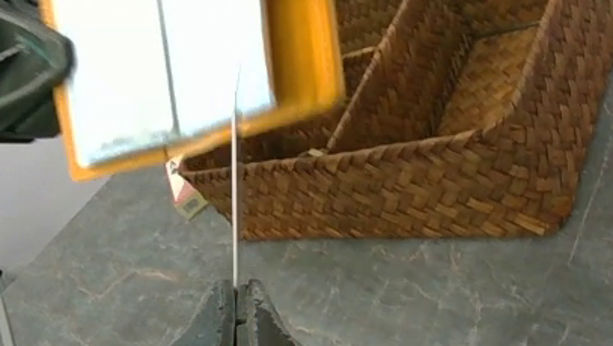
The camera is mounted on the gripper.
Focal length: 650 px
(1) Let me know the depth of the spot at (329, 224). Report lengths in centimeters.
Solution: 43.4 cm
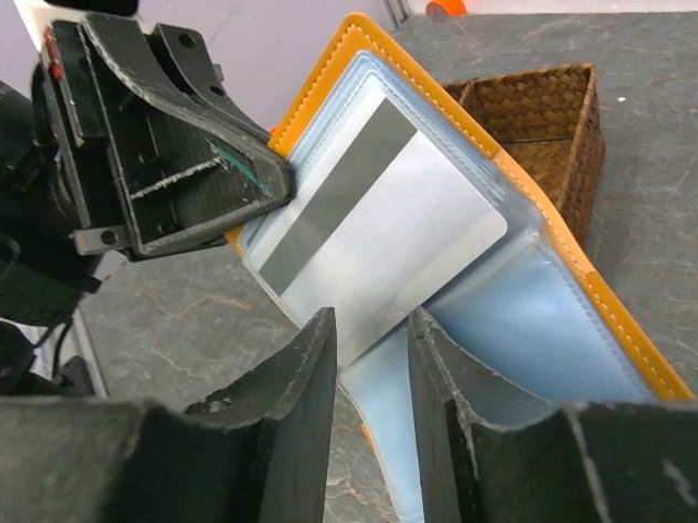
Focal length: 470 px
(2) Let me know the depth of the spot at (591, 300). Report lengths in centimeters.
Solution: 12.0 cm
